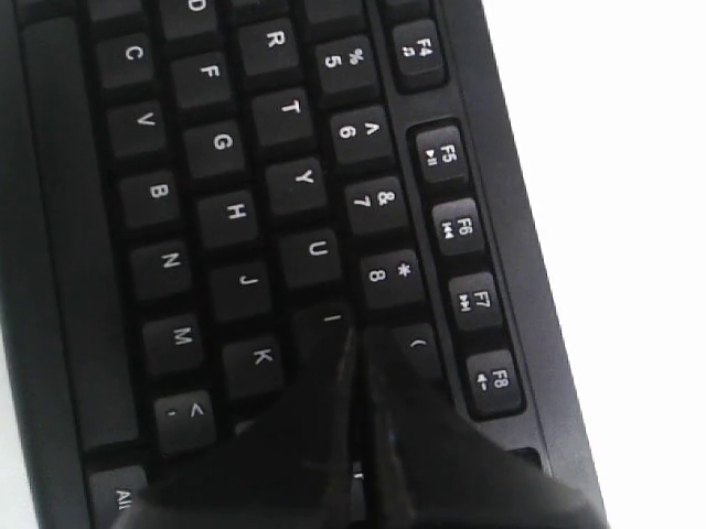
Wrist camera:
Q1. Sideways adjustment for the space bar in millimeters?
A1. 70 mm left

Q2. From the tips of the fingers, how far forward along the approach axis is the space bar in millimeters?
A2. 30 mm

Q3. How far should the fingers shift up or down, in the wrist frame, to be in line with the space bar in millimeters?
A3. 18 mm up

